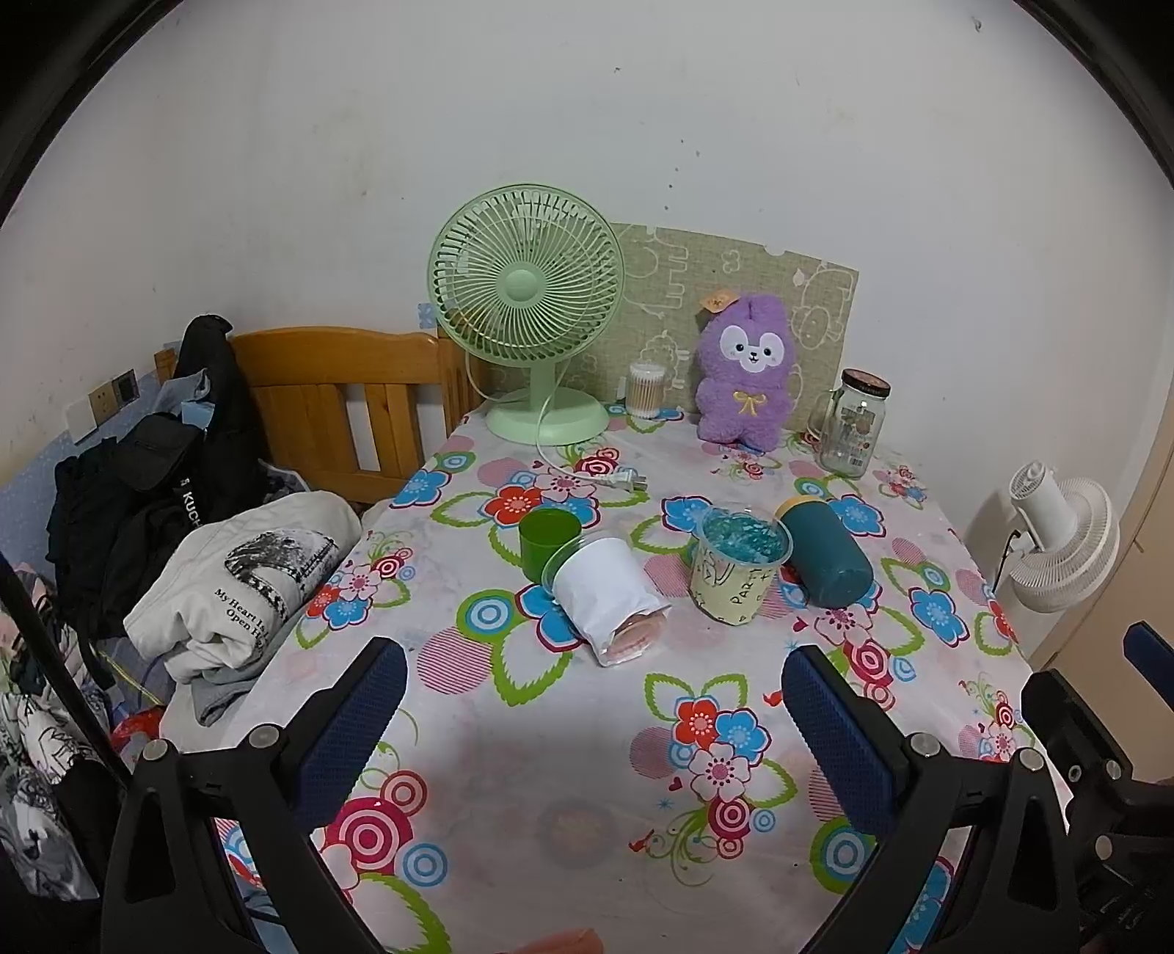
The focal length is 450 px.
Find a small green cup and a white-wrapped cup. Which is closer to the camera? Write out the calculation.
Small green cup: pixel (548, 528), depth ≈ 38.3 cm
White-wrapped cup: pixel (593, 577), depth ≈ 30.8 cm
Compare the depths: 30.8 < 38.3
Closer to the camera: white-wrapped cup
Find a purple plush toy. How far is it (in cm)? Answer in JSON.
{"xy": [743, 349], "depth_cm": 56.5}
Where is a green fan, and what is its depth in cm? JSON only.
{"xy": [527, 266], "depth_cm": 41.8}
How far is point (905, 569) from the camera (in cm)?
41.3
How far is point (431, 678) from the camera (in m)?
0.296
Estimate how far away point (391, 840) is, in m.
0.194
